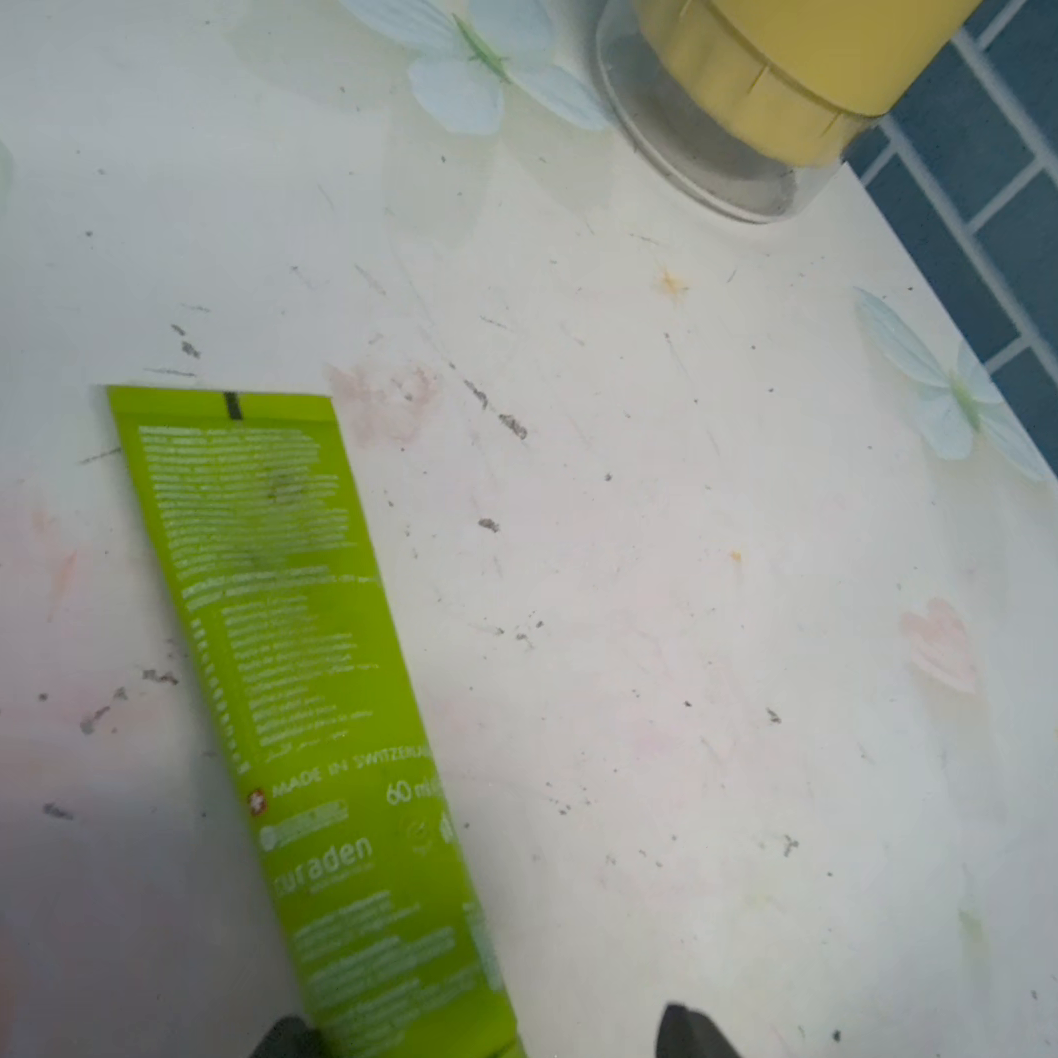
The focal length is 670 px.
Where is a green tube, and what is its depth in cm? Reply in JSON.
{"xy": [239, 462], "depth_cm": 13.1}
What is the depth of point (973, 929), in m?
0.188
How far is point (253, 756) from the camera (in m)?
0.110
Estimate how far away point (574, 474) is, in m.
0.187
